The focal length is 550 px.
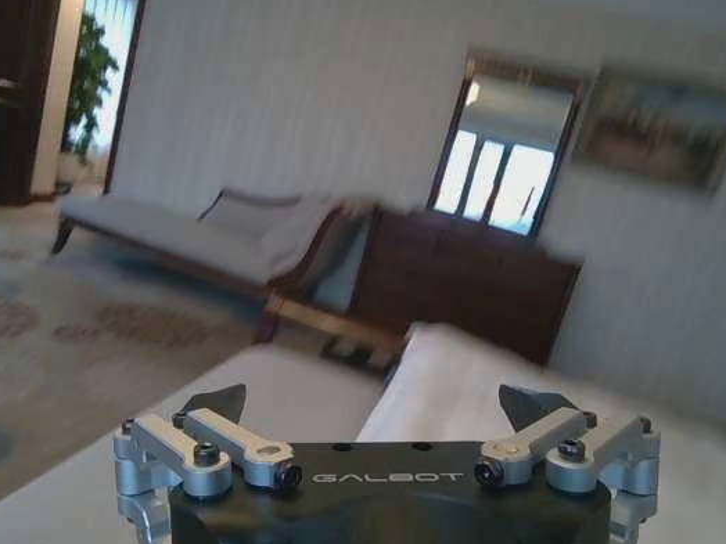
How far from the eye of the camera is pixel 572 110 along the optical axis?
125.97 inches

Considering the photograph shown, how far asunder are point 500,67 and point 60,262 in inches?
113.84

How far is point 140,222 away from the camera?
10.500ft

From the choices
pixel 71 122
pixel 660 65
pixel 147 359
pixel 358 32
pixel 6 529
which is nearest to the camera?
pixel 6 529

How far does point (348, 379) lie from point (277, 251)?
5.620ft

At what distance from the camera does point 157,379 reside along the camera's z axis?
84.93 inches

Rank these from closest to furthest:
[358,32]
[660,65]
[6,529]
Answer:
[6,529] < [660,65] < [358,32]

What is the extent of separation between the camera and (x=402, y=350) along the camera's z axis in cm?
159.2

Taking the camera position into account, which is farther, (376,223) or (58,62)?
(58,62)

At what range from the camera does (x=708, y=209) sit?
3.129m

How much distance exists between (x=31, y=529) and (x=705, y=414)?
355.3 centimetres

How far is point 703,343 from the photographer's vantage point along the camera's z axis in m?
3.215

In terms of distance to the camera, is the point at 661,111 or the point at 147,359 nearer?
the point at 147,359

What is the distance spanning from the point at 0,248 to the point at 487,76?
3088 millimetres

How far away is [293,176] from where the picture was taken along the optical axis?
12.016 feet

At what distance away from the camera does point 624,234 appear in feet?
10.647

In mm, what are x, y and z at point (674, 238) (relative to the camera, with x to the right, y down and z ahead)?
(1783, -191, 3186)

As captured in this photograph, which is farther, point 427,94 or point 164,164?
point 164,164

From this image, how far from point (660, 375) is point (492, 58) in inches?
83.83

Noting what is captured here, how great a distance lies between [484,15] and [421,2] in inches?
15.39

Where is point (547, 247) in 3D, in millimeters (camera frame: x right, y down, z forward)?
(1014, -138, 3038)

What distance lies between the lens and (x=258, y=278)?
9.809ft

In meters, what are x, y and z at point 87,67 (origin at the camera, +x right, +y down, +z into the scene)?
(-2.233, -1.666, 4.306)
